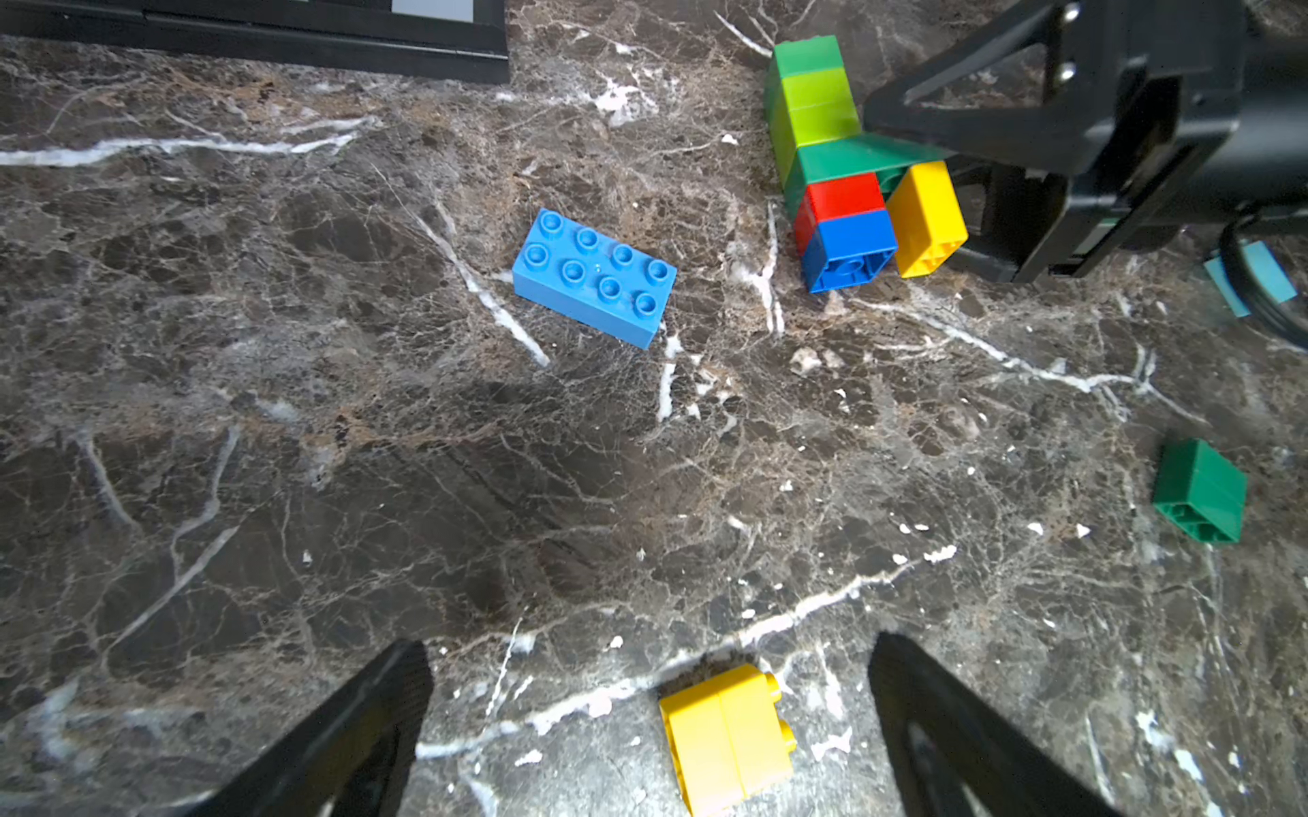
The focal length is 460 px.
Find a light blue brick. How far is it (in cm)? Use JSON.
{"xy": [594, 276], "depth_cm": 19.2}
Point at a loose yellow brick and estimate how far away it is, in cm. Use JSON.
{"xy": [725, 737], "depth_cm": 16.0}
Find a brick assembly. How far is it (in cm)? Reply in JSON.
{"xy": [820, 120], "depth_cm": 22.6}
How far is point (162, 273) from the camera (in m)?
0.177
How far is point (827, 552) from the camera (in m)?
0.201
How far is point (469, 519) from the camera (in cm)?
17.6
